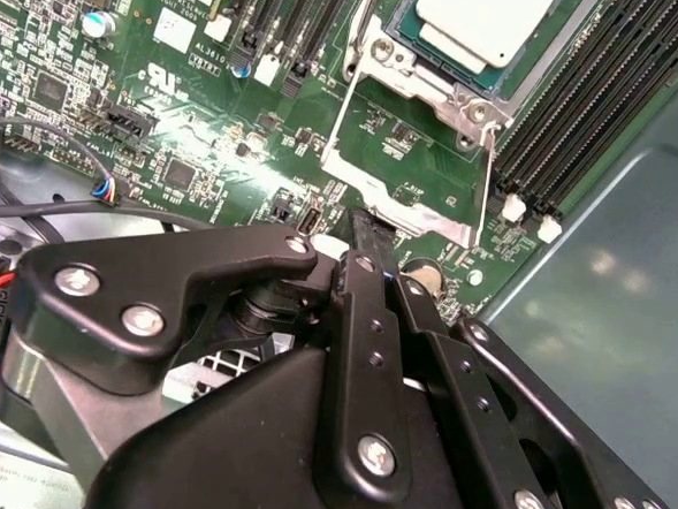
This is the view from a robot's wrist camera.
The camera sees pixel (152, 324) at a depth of 6.9 cm.
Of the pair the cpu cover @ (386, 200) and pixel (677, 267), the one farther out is the cpu cover @ (386, 200).
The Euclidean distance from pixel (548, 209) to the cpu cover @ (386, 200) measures 7.1 cm.
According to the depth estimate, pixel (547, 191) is 20.7 cm from the camera.
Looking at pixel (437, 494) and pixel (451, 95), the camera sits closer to pixel (437, 494).
